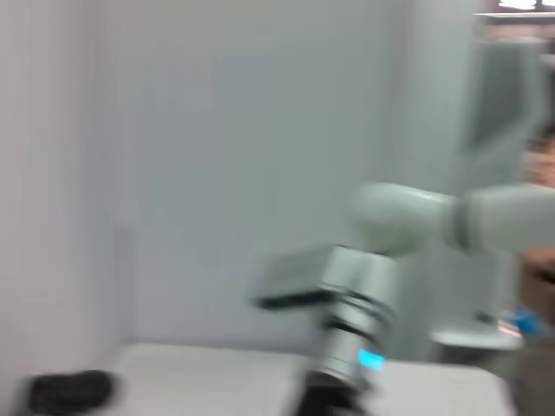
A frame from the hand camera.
Prompt: Tell me the distance from the viewpoint to the surface at (315, 131).
A: 369.6 centimetres
B: 217.2 centimetres
C: 75.0 centimetres
D: 127.7 centimetres
Response: C

Prompt: Tell me the distance from the viewpoint to the surface at (134, 107).
A: 37.0 centimetres
B: 18.1 centimetres
C: 75.8 centimetres
Response: C

Prompt: Tell me the distance from the viewpoint to the surface at (213, 242).
A: 161.4 centimetres
B: 80.2 centimetres
Response: B

